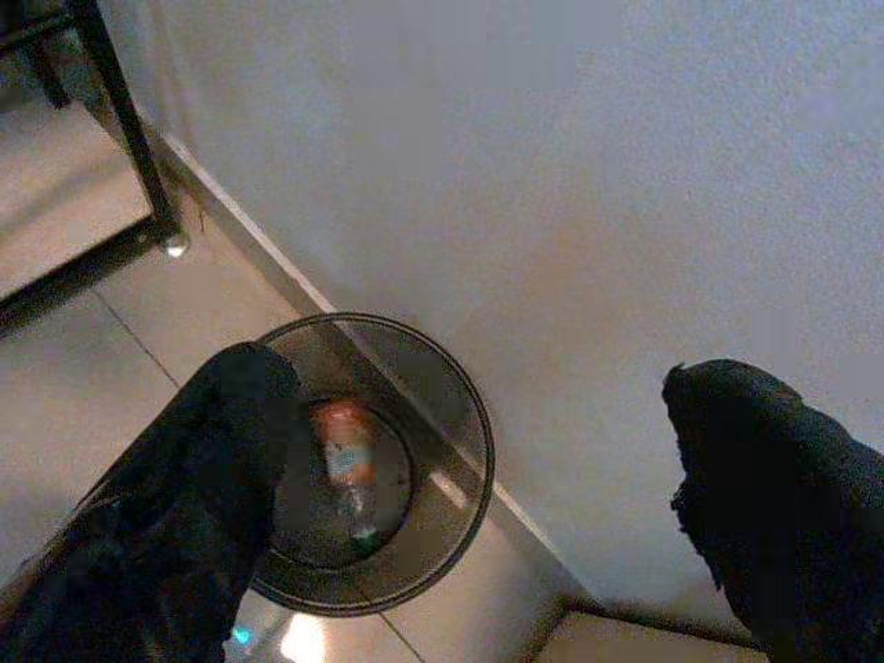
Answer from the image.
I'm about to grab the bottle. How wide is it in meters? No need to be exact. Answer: Probably around 0.05 m.
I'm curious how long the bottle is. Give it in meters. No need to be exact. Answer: Somewhere around 0.19 m.
